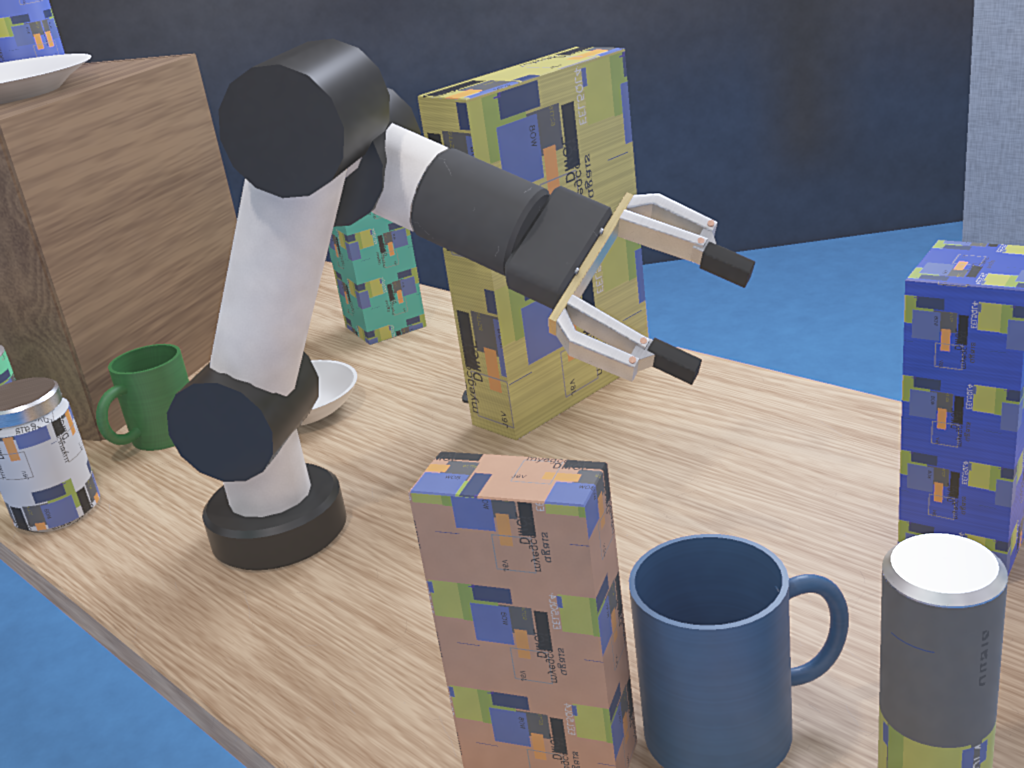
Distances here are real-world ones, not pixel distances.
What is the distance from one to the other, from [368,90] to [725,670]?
1.334 ft

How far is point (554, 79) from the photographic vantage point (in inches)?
33.84

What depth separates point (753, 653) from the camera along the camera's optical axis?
52.6cm

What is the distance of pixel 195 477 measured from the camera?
37.03 inches

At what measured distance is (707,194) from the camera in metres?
3.313

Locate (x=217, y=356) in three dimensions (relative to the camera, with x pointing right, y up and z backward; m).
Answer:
(-0.204, 0.019, -0.750)

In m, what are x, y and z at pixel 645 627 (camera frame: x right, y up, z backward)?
(0.067, -0.122, -0.540)

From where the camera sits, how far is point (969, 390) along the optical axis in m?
0.631

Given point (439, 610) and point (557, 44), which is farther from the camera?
point (557, 44)

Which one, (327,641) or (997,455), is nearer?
(997,455)

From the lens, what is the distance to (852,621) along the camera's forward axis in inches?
26.03

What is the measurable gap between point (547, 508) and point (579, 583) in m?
0.042

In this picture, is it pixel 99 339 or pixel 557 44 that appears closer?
pixel 99 339

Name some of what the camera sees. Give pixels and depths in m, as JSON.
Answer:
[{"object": "can", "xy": [940, 653], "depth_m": 0.479}, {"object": "mug", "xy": [726, 667], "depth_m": 0.526}]

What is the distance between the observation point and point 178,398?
74.8cm

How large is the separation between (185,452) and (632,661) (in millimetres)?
347

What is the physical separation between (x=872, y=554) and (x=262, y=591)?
1.388ft

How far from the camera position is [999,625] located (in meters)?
0.480
